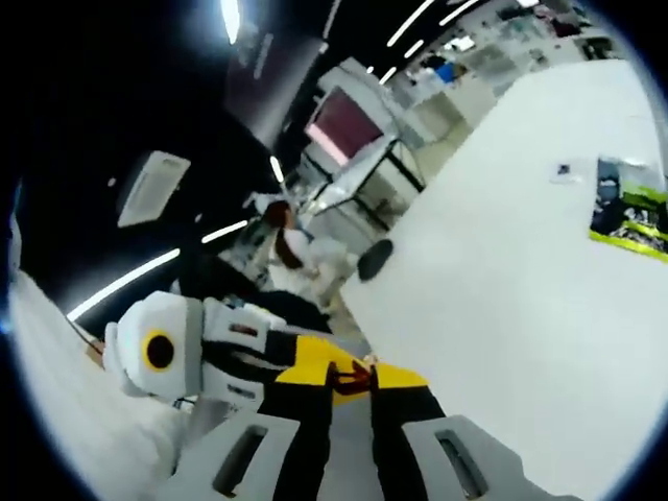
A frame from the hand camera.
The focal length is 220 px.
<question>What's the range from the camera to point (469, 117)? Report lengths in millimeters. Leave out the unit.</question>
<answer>1979</answer>
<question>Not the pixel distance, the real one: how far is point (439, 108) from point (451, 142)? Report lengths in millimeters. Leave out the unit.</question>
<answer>637</answer>
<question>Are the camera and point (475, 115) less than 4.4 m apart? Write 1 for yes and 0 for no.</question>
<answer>1</answer>
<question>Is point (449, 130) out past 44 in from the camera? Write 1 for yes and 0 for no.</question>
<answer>1</answer>
